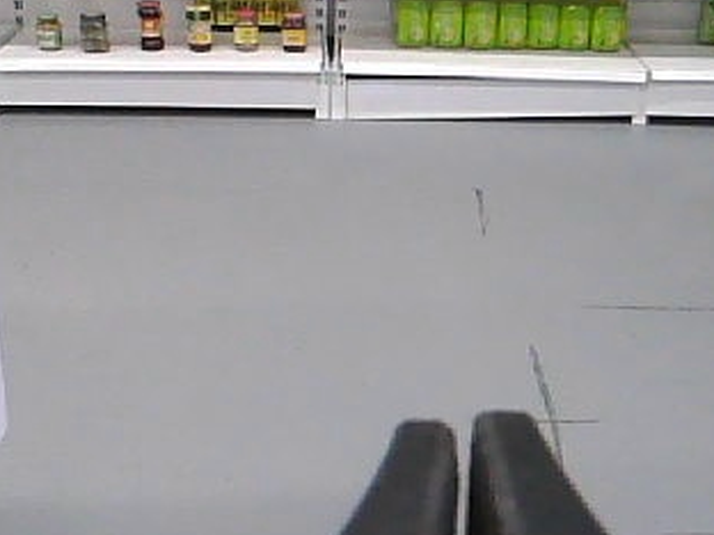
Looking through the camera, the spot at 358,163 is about 2.87 meters away.
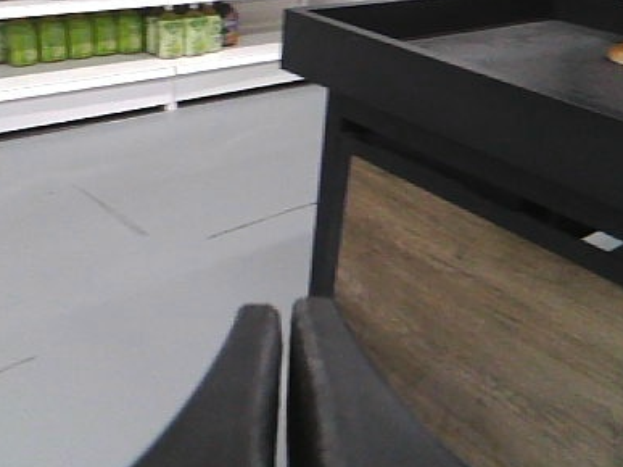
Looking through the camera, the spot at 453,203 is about 1.16 meters away.
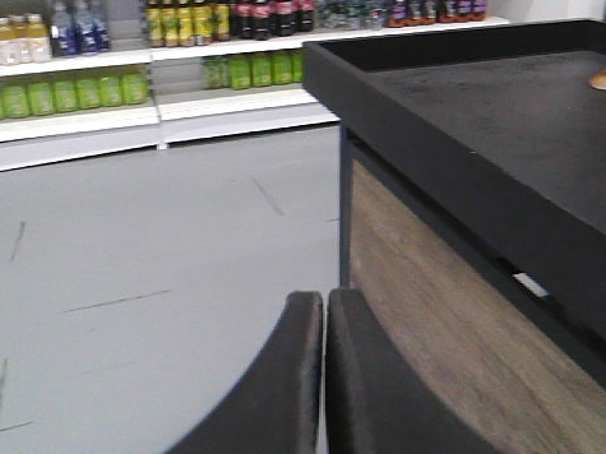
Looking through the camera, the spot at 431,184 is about 0.84 meters away.
